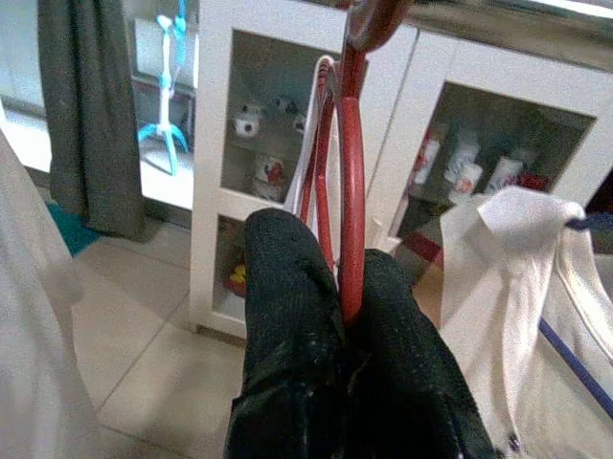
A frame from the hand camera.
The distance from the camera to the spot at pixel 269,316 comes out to 64 mm.
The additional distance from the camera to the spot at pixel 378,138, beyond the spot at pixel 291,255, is 641 mm.
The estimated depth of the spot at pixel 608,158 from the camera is 649 mm.
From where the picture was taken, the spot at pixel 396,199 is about 772 mm away.
